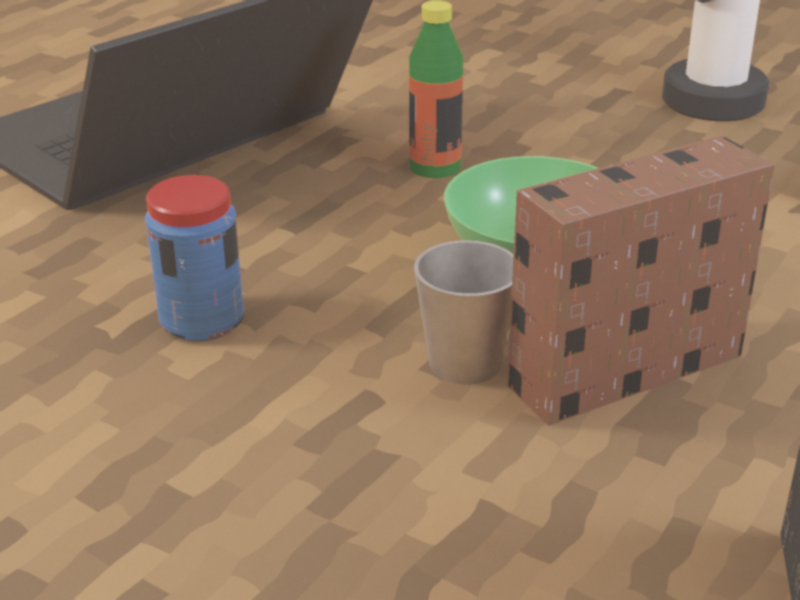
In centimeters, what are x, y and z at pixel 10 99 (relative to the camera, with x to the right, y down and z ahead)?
(-47.8, -24.6, 150.1)

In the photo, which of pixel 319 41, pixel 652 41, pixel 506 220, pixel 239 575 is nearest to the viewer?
pixel 239 575

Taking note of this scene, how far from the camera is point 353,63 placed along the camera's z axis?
1.59 metres

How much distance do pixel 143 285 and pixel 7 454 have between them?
250 mm

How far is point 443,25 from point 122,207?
0.38 meters

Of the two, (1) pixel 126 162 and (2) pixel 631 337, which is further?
(1) pixel 126 162

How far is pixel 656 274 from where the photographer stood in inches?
36.56

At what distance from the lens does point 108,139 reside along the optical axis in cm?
120.3

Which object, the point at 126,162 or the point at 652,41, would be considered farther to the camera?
the point at 652,41

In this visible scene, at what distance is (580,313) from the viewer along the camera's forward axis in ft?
2.98

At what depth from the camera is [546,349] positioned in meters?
0.92

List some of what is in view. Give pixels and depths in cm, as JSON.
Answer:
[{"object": "laptop", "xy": [182, 96], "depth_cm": 123.0}, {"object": "box", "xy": [633, 274], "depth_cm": 91.6}]

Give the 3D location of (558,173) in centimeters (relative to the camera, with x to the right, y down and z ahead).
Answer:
(15.7, -12.5, 121.0)

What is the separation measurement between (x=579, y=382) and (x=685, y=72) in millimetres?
655

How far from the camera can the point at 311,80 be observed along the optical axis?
4.524 feet

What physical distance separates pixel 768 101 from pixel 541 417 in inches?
27.74

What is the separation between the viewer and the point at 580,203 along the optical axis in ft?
2.89

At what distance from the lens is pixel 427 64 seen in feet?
4.09
